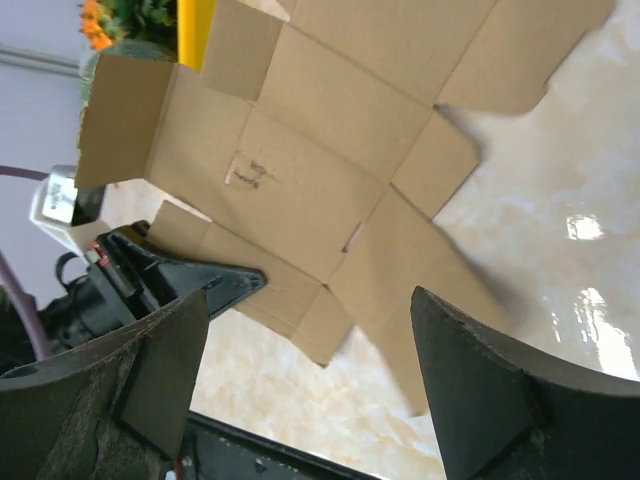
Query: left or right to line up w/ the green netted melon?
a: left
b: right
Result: a
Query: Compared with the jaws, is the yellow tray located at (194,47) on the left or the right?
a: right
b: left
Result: b
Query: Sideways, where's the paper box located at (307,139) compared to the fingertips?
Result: left: 0.5 centimetres
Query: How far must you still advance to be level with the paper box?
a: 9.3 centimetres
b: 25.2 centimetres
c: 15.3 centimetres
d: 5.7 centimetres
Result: c
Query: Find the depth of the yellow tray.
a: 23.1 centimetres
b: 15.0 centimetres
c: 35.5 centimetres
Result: c
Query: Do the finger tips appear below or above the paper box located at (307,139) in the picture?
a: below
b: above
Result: a
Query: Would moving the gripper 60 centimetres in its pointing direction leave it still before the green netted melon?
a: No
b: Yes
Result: a
